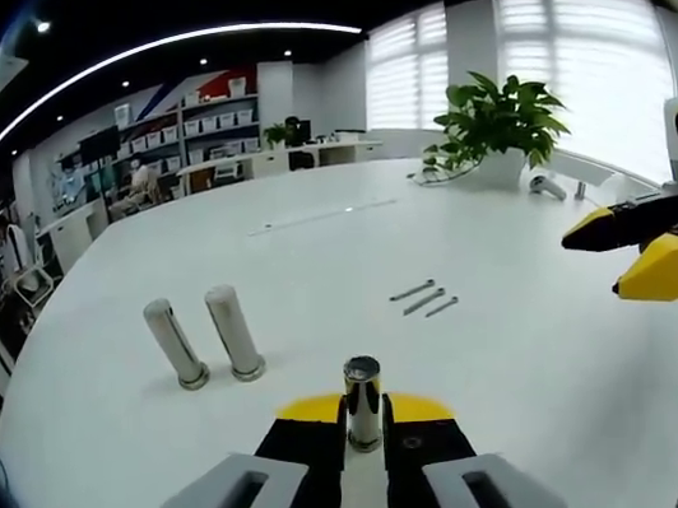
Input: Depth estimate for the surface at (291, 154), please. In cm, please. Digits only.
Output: 375.5
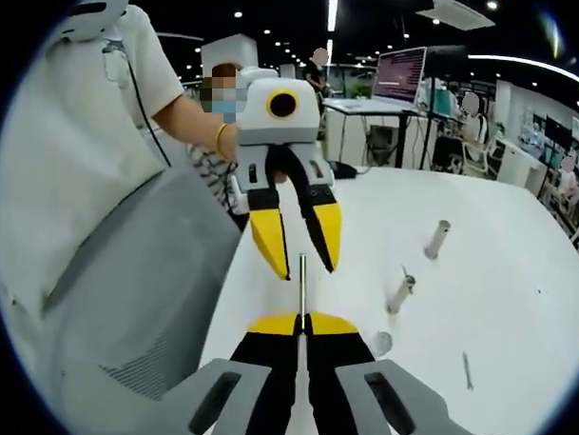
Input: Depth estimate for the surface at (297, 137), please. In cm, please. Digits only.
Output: 18.3
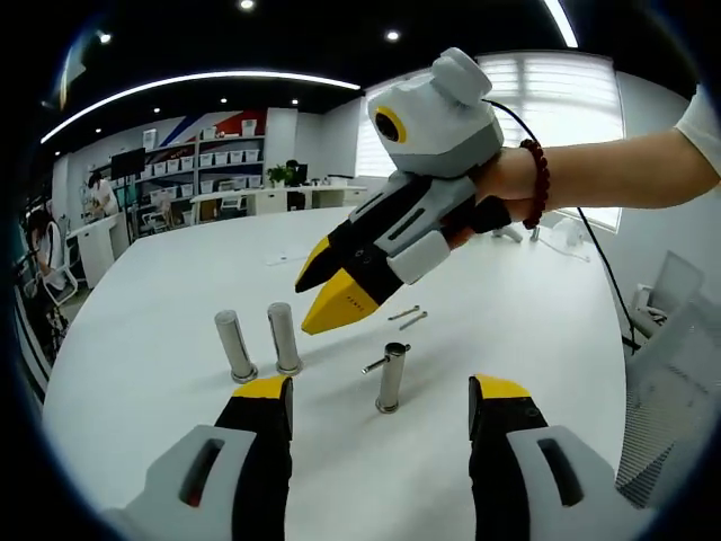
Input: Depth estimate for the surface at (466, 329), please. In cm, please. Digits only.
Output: 27.8
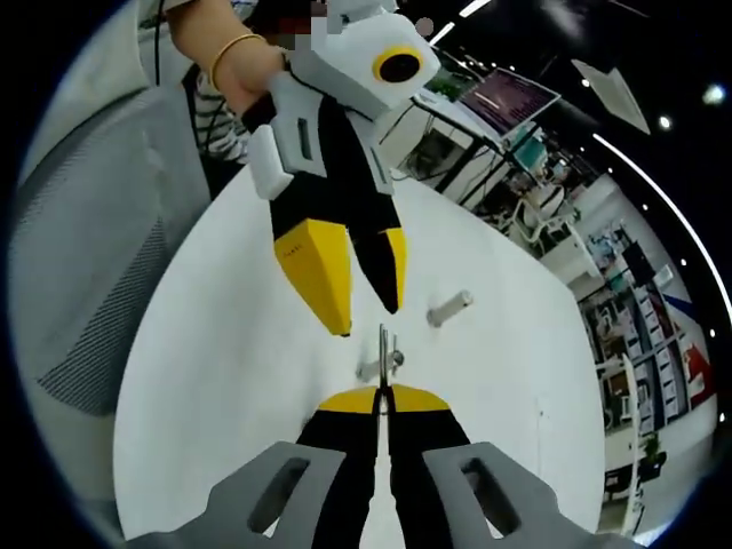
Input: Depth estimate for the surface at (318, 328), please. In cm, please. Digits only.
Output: 23.3
